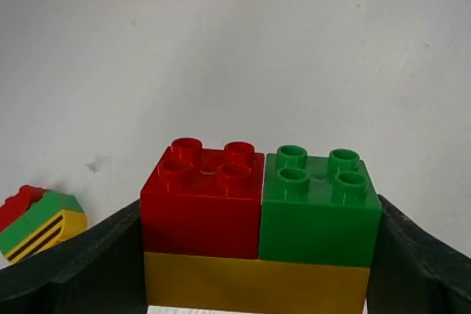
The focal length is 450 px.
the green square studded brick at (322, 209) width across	3.1 centimetres.
